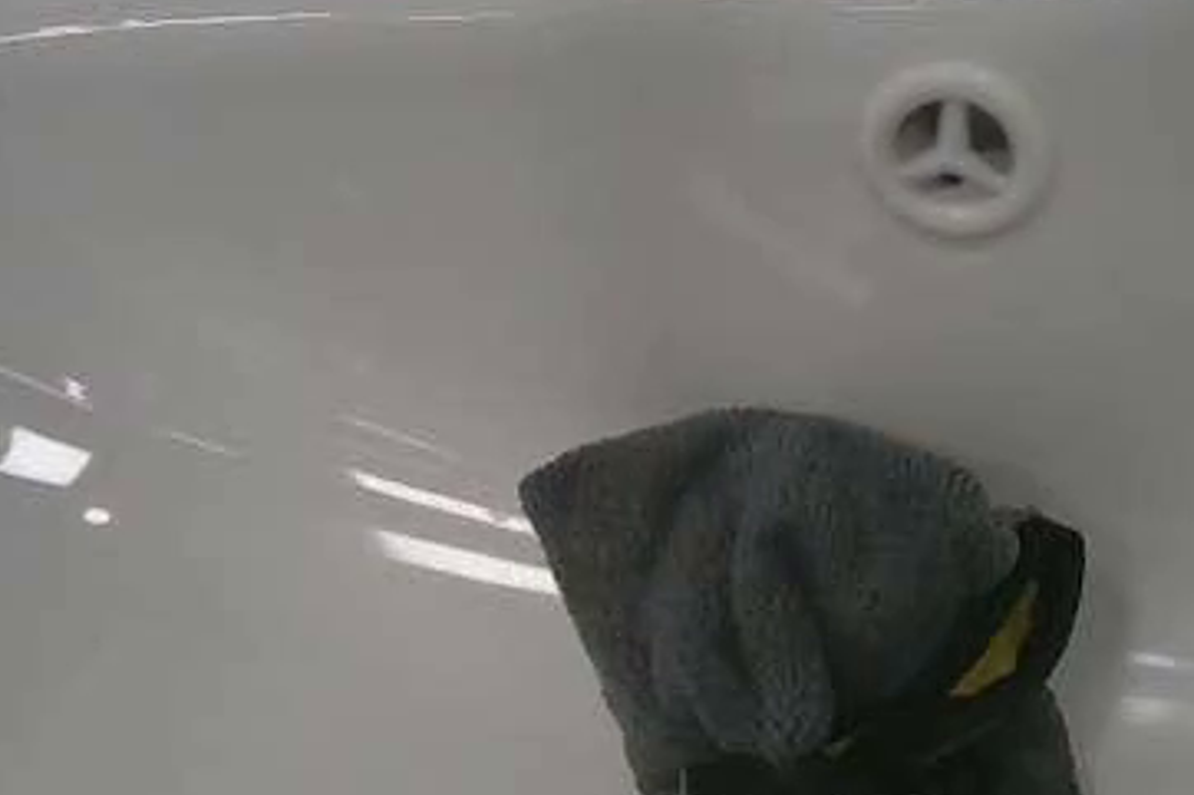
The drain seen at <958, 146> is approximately 3 cm in width.
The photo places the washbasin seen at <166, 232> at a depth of 26 cm.
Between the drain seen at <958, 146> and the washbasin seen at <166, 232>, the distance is 16 cm.
